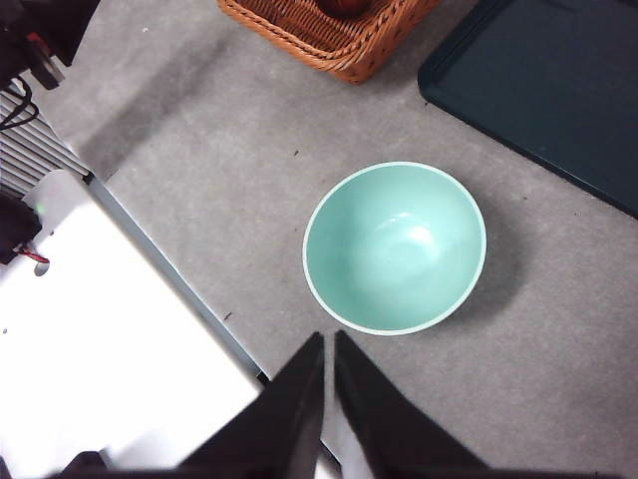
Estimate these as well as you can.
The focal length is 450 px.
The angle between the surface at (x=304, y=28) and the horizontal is 1 degree.
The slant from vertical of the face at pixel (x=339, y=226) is 35 degrees.
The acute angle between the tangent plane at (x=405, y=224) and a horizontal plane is 19 degrees.
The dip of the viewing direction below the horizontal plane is 61 degrees.
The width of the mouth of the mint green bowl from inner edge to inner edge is 114 millimetres.
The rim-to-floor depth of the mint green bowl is 41 millimetres.
